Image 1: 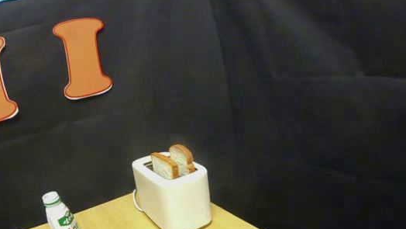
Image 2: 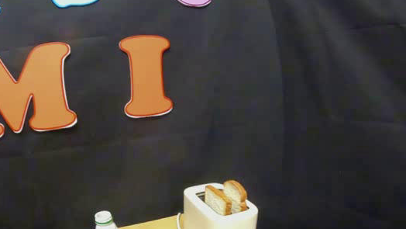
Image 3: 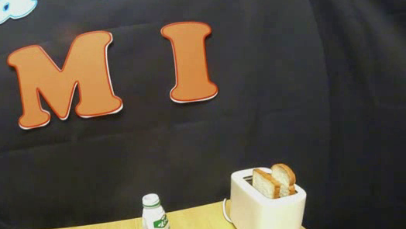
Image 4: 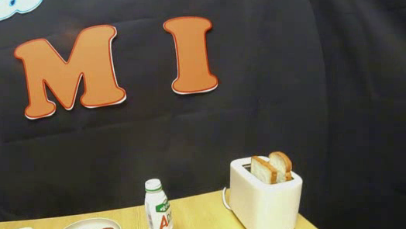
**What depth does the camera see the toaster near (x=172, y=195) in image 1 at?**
482 mm

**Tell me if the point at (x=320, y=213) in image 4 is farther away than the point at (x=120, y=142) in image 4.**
yes

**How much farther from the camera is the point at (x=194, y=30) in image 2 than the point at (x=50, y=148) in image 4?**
121 mm

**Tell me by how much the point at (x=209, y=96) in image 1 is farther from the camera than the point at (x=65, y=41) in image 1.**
356 mm

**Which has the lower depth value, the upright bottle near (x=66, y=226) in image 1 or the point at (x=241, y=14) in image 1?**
the upright bottle near (x=66, y=226) in image 1

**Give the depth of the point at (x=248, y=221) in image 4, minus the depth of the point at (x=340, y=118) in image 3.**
-330 mm

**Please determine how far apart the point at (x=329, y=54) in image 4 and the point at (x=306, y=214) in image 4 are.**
832 mm

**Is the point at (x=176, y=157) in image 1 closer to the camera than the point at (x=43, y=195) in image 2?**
yes

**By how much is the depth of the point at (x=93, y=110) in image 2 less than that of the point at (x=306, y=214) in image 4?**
312 mm

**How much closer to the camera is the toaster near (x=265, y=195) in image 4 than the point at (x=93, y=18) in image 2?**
206 mm

